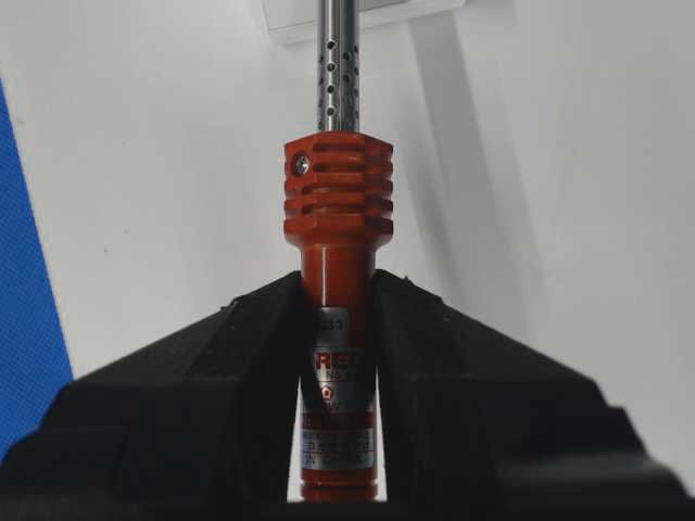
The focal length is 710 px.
(1) How much distance separates the camera from the point at (521, 454)?
Solution: 7.0 cm
(2) What is the distance between the camera and the point at (684, 314)?
Solution: 20.4 cm
(3) the point at (167, 427) further than 12 cm from cam
Solution: No
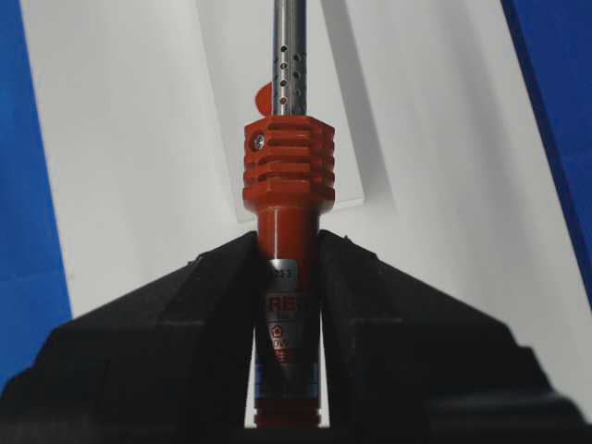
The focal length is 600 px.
(4) How much distance separates the camera from the point at (581, 74)?
Solution: 28.4 cm
(5) What is the distance between the camera and the point at (548, 137)?
Solution: 28.1 cm
(6) the point at (507, 161) further than 40 cm from cam
Solution: No
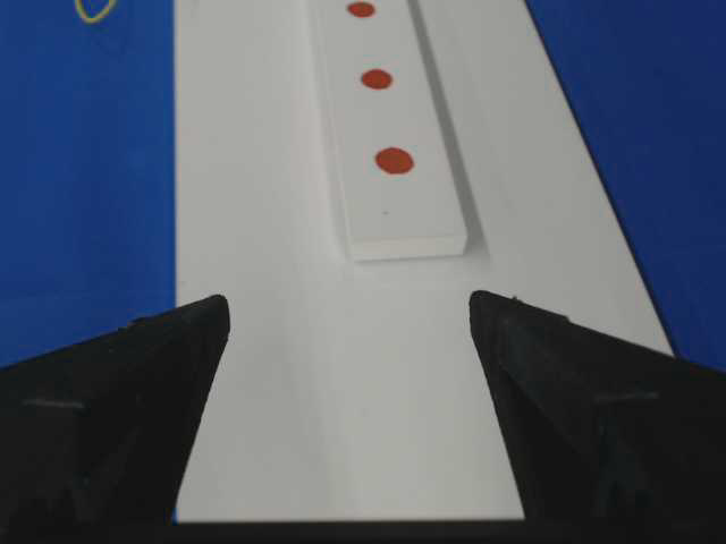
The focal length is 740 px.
(7) How much distance separates the camera from the point at (610, 43)?
Solution: 47.0 cm
(8) What is the distance between the camera and the point at (411, 56)?
Solution: 41.3 cm
(9) the point at (673, 215) further than 80 cm from cam
Solution: No
